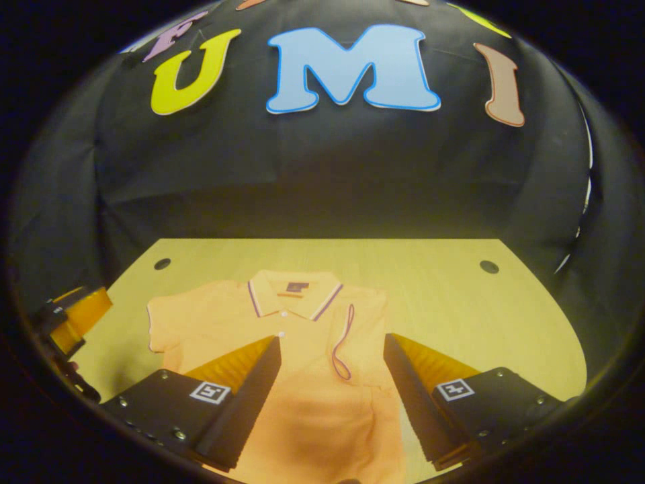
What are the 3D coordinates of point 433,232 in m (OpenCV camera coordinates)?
(0.292, -0.031, 0.517)

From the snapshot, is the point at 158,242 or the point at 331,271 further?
the point at 158,242

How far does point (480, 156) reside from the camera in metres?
0.363

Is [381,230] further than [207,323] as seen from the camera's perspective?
Yes

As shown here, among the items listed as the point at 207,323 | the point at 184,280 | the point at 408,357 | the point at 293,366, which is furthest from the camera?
the point at 184,280

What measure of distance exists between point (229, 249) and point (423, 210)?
495 mm

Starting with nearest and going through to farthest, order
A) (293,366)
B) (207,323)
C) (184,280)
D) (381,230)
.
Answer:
(293,366) → (207,323) → (184,280) → (381,230)

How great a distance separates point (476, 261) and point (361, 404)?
441mm

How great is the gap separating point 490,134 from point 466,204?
224mm

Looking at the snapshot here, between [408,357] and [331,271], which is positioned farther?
[331,271]

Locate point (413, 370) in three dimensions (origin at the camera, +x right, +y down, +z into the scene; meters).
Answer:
(0.048, 0.077, 0.088)

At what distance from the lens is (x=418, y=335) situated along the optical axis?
280 mm

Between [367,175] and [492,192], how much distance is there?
0.347 metres

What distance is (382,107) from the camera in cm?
33.4

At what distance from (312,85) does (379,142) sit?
7.83 inches

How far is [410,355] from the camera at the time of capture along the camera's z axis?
0.104 meters

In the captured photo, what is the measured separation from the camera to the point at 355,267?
44.4 cm

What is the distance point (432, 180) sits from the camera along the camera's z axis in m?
0.424

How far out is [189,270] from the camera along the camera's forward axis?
0.435 meters

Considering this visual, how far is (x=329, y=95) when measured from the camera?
0.332 meters

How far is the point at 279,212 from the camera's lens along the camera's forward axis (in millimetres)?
505

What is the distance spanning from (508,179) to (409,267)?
1.294ft

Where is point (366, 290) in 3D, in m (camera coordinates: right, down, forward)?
(0.080, 0.099, 0.377)
